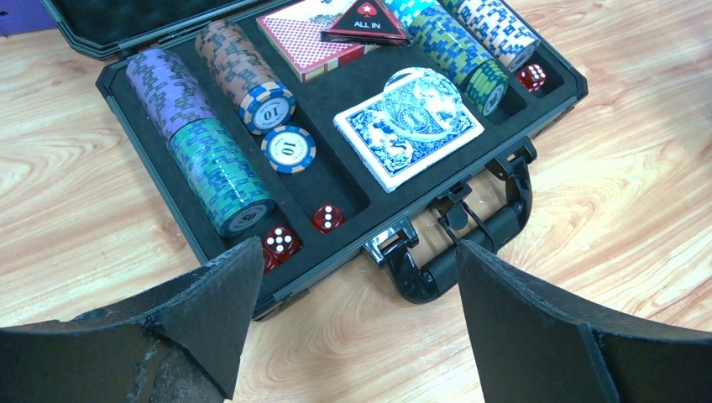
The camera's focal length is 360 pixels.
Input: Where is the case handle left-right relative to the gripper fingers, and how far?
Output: 4.3cm right
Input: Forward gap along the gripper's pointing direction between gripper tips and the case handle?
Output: 3.6cm
